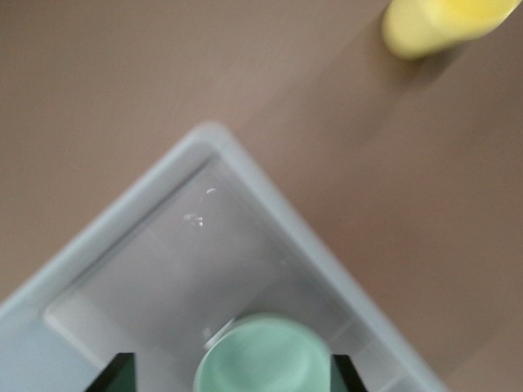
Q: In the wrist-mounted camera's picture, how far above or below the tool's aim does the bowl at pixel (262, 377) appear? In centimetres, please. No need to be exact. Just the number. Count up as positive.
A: -11
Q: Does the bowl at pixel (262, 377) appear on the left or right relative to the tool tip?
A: right
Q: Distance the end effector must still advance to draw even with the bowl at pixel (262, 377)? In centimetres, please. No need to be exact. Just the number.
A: 19
